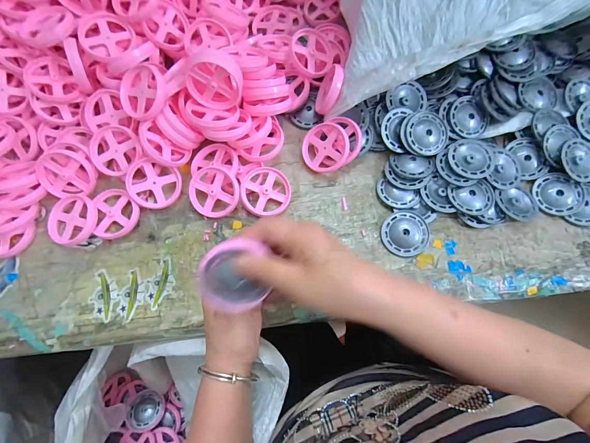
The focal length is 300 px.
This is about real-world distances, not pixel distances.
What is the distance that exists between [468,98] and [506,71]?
0.236 feet

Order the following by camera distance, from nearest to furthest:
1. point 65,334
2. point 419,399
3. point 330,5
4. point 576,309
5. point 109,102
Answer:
point 419,399 → point 65,334 → point 109,102 → point 330,5 → point 576,309

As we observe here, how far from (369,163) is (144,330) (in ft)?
1.17

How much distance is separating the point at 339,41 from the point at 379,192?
0.23 m

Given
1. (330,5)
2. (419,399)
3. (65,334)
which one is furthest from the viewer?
(330,5)

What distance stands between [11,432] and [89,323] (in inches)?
12.57

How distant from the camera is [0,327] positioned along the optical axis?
1.132 feet

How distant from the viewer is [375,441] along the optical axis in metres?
0.21

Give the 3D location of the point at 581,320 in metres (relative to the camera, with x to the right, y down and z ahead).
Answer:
(1.016, 0.351, 1.044)

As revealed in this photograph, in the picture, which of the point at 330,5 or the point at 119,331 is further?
the point at 330,5

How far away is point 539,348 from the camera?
232mm

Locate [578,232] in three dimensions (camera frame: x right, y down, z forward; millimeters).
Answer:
(365, 14, 379)

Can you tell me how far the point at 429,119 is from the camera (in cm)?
39.5

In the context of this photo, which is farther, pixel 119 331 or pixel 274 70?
pixel 274 70

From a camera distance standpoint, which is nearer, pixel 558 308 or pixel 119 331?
pixel 119 331

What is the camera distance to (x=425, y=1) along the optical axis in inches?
13.81

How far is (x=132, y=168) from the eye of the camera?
375mm

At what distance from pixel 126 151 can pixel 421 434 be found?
438mm

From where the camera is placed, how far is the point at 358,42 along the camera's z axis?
0.36 m

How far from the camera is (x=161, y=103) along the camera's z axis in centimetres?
35.7

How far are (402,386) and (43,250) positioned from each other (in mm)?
451

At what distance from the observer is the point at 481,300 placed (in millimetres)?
359

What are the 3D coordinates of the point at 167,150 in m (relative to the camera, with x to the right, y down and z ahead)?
(-0.162, -0.090, 0.375)
